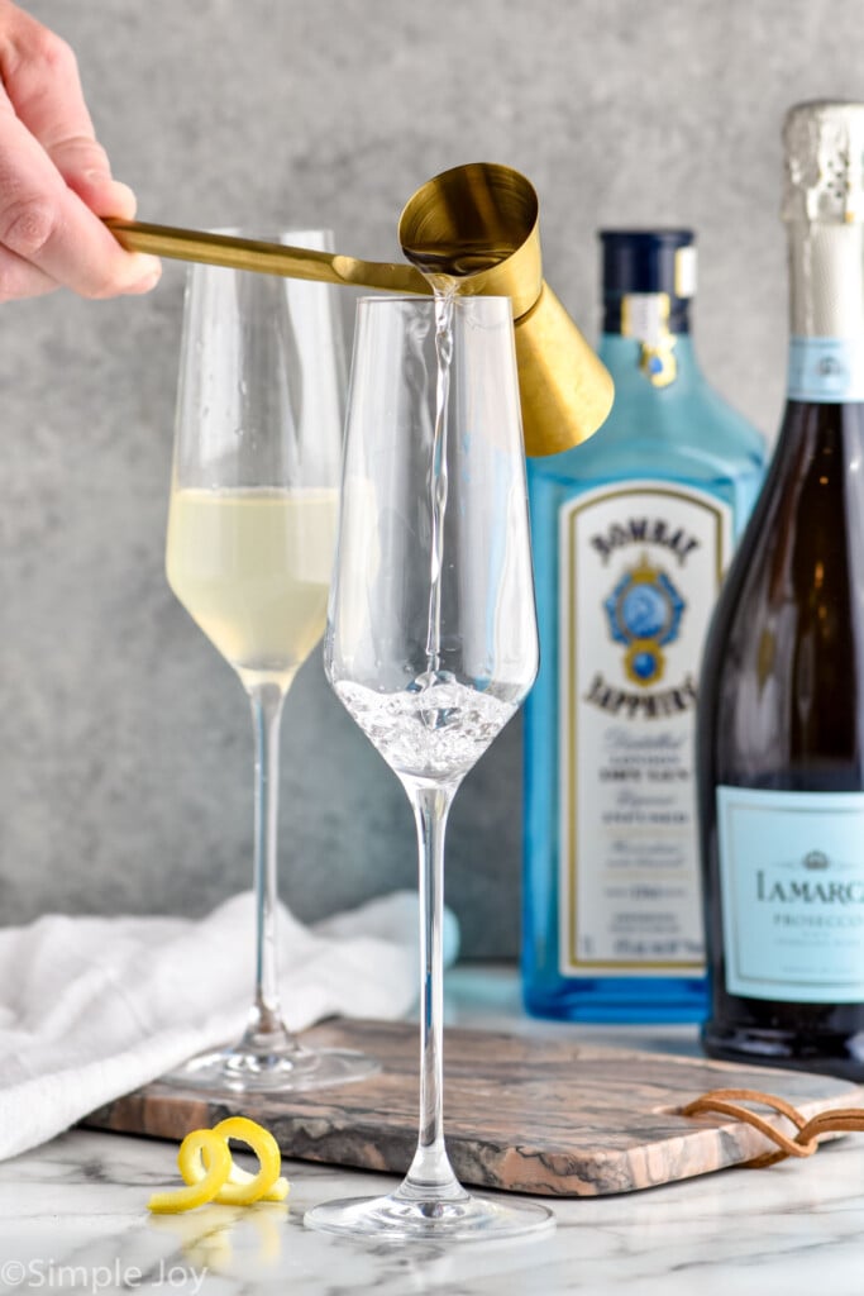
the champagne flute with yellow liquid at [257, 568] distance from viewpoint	0.887m
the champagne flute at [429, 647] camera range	0.708m
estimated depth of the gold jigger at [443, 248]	0.771m
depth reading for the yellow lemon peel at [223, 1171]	0.752m
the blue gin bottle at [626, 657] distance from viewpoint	1.009m
